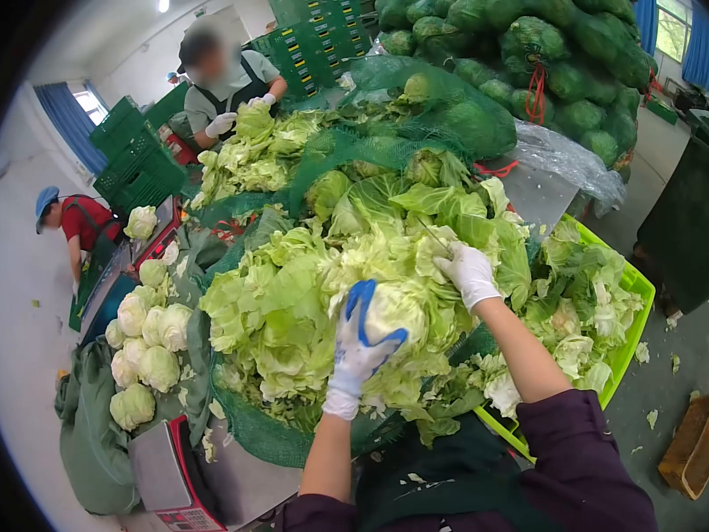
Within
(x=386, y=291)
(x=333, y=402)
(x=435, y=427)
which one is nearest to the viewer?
(x=333, y=402)

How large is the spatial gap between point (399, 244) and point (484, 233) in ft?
0.53

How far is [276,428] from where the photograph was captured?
0.44 m

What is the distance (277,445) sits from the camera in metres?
0.41

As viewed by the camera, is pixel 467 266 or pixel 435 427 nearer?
pixel 467 266

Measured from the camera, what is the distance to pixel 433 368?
0.47 meters

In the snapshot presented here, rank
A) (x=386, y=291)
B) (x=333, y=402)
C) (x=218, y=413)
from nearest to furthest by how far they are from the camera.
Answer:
(x=333, y=402)
(x=386, y=291)
(x=218, y=413)

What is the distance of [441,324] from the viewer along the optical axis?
40.5 centimetres

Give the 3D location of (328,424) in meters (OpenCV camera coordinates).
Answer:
(-0.044, 0.225, 0.343)

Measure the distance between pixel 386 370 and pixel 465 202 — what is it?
1.266 ft

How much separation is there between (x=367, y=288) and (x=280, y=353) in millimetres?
262

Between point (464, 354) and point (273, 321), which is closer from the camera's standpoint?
point (273, 321)

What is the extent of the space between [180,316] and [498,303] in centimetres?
73.2

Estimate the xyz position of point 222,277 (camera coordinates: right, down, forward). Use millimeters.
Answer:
(-298, 22, 563)

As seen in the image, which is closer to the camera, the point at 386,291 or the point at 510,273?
the point at 386,291

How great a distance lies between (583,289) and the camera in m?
0.40

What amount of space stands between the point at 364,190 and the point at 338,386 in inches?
16.66

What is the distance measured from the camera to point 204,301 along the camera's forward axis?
0.56m

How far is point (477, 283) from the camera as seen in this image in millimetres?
407

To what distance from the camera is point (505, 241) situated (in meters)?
0.51

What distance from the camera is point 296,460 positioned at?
1.321 ft

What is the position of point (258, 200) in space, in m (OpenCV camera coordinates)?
(-0.297, -0.199, 0.779)

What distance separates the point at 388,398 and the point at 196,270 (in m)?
0.61
